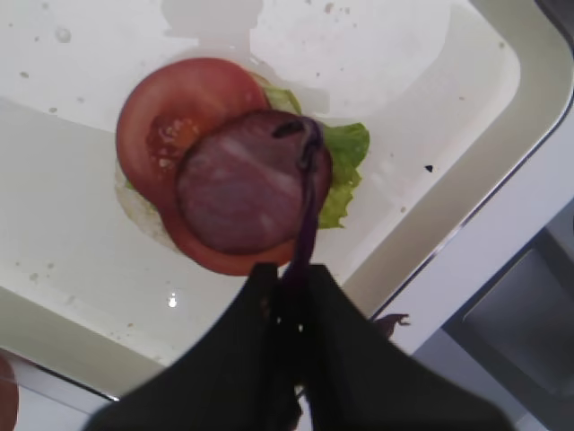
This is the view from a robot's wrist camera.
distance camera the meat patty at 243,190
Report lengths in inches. 6.5 in
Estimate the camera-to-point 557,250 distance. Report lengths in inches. 11.6 in
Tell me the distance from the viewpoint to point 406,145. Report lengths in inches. 8.2 in
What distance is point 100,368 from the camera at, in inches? 8.5 in
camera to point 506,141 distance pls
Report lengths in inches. 7.9 in
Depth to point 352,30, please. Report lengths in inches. 7.3 in
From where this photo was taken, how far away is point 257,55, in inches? 7.3 in
